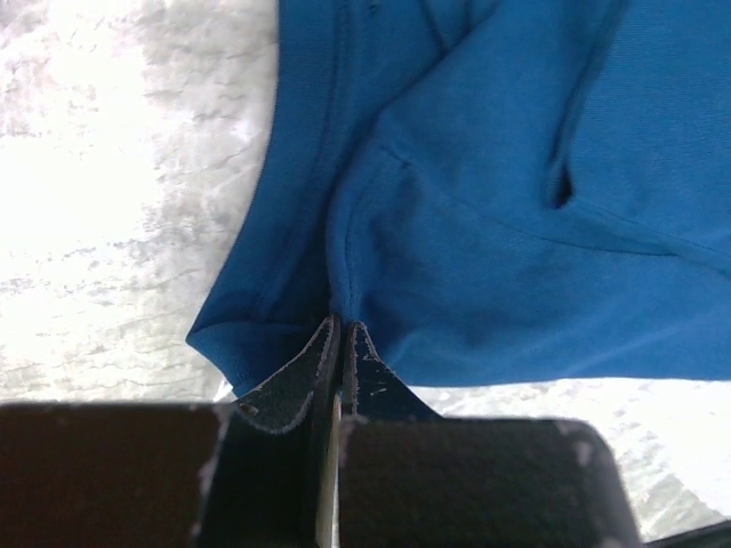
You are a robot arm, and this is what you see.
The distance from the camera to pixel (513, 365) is 210 millimeters.
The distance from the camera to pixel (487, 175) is 167 millimeters.
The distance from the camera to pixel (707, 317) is 228 millimeters.
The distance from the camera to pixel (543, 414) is 266 millimeters.
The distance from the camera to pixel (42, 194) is 134 millimeters.
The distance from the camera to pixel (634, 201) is 178 millimeters.
